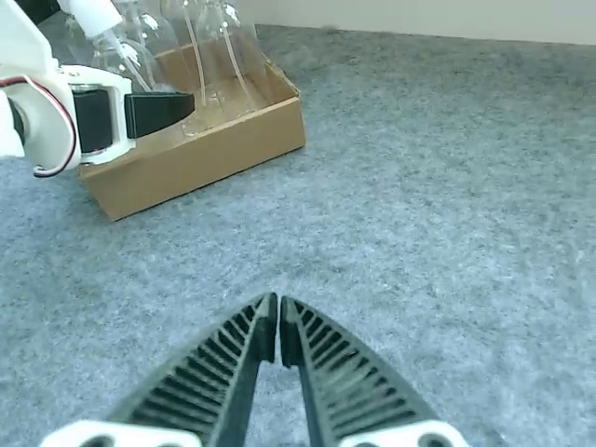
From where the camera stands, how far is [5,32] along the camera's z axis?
0.629ft

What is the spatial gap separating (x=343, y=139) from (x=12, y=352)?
0.25 meters

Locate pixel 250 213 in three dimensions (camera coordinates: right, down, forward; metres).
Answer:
(-0.039, -0.007, 0.278)

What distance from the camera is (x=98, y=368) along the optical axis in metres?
0.21

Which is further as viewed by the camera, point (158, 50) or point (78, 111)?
point (158, 50)

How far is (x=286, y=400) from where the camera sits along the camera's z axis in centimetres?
19.1

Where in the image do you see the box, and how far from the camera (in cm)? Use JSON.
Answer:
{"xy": [214, 150], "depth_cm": 28.5}

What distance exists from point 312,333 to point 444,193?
18.6cm

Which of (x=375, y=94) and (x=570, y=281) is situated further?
(x=375, y=94)

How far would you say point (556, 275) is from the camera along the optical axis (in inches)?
8.49

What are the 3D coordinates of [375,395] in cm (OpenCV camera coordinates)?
(1.4, 3.5, 8.6)

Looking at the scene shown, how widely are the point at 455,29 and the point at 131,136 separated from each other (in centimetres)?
32.1

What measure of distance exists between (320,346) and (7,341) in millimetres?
219

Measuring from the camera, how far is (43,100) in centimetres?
20.2

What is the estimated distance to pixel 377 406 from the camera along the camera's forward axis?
0.08 meters

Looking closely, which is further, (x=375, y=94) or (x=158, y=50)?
(x=375, y=94)

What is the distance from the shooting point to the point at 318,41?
1.451ft

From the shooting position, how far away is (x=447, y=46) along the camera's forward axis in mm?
397
